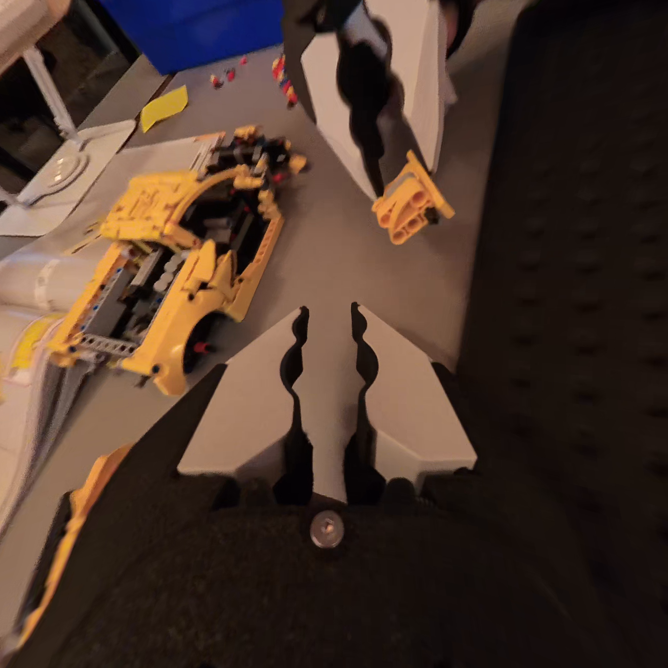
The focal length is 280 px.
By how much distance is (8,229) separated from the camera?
395mm

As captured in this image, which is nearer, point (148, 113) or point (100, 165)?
point (100, 165)

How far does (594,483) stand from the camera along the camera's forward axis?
0.356ft

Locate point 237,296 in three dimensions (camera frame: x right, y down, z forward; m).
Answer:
(-0.071, -0.028, 0.207)

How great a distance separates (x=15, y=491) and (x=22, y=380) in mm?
80

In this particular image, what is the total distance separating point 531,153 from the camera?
0.179 m

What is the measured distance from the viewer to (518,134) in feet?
0.625

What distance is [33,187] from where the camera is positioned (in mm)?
425

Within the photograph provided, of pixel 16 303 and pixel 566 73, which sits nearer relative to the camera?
pixel 566 73

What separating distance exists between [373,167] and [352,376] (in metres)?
0.120

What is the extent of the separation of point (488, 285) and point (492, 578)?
0.475 ft

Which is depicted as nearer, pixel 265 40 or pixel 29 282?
pixel 29 282

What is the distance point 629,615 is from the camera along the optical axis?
0.305 feet

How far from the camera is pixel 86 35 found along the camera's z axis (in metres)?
2.799

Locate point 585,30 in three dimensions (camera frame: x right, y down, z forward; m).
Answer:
(0.187, -0.227, 0.209)

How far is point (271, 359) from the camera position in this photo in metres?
0.096

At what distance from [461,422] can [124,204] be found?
0.833 ft
